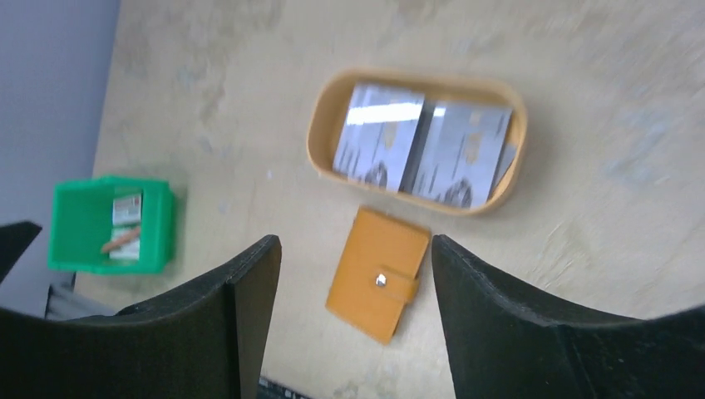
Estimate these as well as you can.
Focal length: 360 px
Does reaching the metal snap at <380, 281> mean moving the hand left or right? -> Right
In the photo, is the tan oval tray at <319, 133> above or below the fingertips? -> Above
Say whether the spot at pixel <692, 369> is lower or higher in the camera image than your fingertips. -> Lower
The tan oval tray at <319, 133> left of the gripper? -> Yes
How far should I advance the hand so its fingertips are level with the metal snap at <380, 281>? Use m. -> 0.064 m
